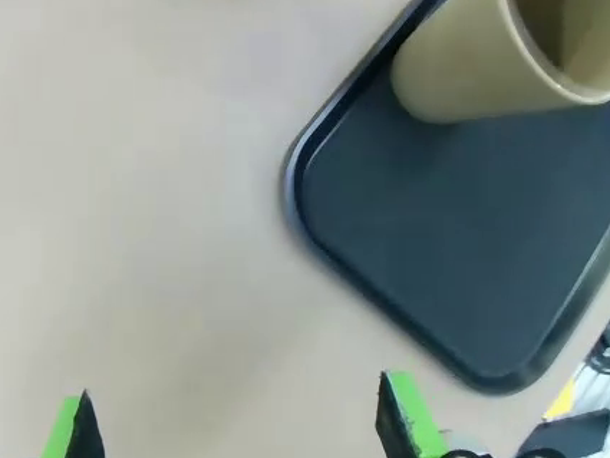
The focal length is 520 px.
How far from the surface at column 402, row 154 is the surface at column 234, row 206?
12 centimetres
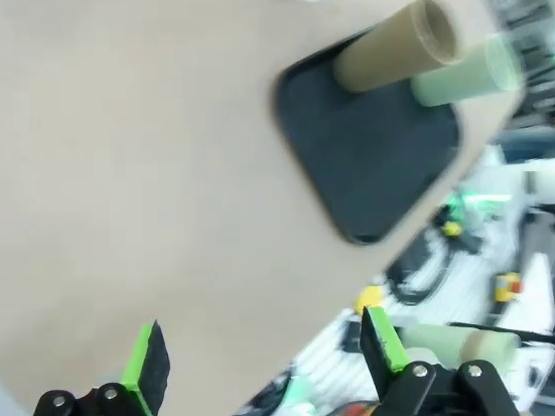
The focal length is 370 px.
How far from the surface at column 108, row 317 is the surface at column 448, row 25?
50 centimetres
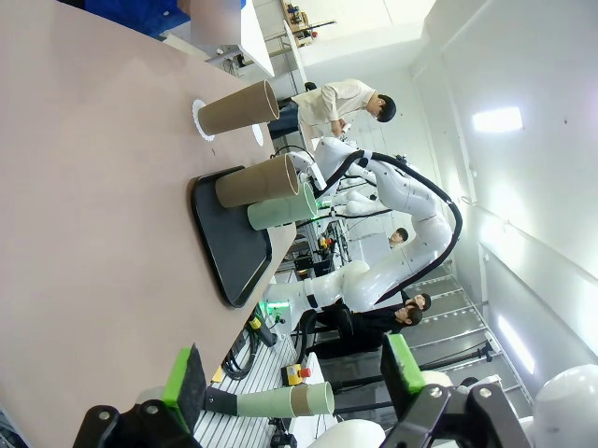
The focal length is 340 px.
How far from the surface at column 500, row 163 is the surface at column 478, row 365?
237 centimetres
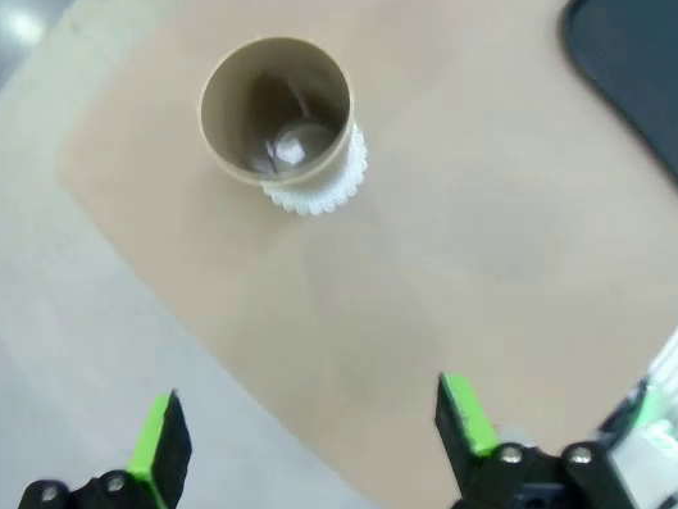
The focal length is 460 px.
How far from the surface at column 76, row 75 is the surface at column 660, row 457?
172 centimetres
